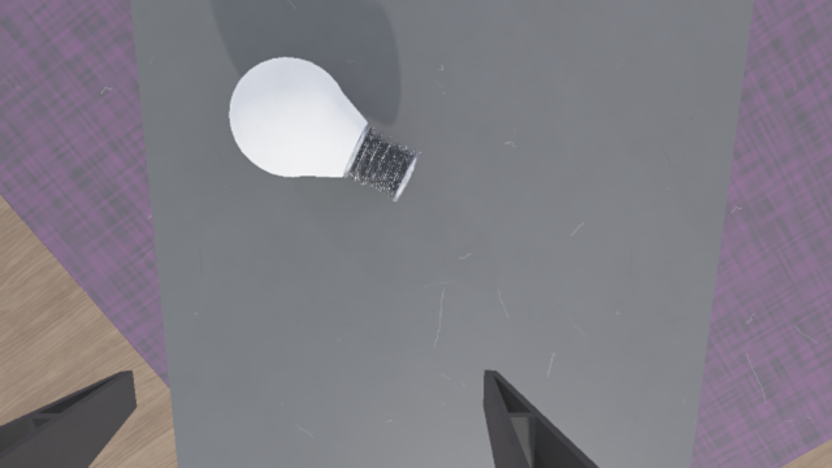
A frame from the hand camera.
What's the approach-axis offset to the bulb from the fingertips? 7.4 cm
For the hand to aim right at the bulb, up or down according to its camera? up
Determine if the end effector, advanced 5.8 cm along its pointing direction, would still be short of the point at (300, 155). yes
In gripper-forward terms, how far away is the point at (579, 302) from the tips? 12.3 cm
